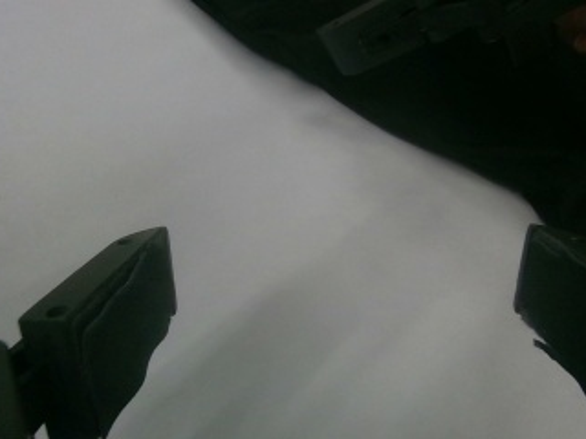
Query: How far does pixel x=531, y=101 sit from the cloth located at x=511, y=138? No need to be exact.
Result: 3 cm
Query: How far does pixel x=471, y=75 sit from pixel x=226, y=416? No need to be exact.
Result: 20 cm
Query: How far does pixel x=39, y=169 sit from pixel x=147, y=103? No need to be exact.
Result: 5 cm
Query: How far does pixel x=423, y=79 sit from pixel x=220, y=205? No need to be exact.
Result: 13 cm
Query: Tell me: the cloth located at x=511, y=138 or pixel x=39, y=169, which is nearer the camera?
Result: Pixel x=39, y=169, by the look of it.
